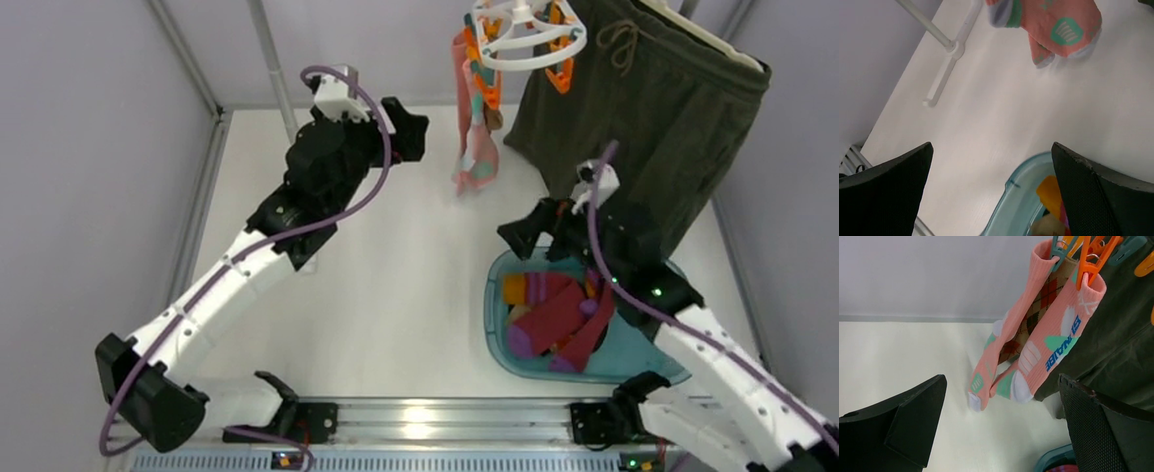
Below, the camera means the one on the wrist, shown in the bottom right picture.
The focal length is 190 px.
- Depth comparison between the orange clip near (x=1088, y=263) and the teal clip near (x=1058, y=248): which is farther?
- the teal clip
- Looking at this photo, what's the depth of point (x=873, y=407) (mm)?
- It's 87 millimeters away.
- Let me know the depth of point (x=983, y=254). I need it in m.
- 0.50 meters, roughly.
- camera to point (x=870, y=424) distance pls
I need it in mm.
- Depth: 66 millimeters.
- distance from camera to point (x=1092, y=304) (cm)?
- Point (x=1092, y=304) sits about 17 centimeters away.
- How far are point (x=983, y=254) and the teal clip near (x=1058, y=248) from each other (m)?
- 0.34 meters or so.
